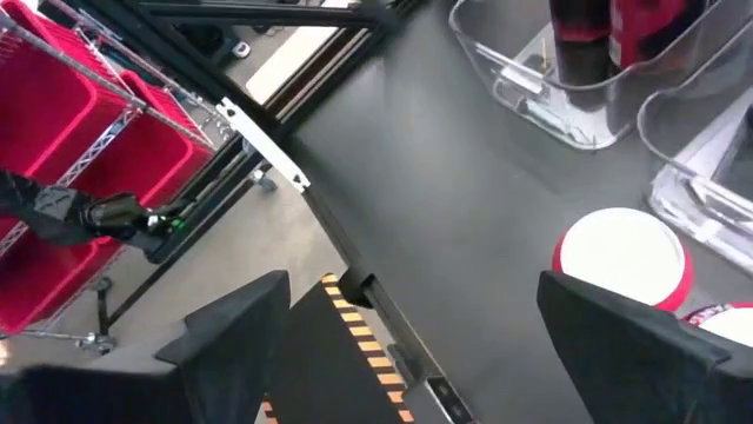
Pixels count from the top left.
<question>Does the red can near (650, 21) lie left or right of the jaws?
(A) left
(B) right</question>
<answer>B</answer>
<question>I need the approach-axis distance from the fingertips to the red can near (650, 21).
(A) 47.5cm
(B) 23.0cm
(C) 11.2cm
(D) 97.9cm</question>
<answer>B</answer>
<question>on the wrist cam picture how far up or down is the red can near (650, 21) from where the fingers aim
(A) 9.3cm down
(B) 9.3cm up</question>
<answer>B</answer>
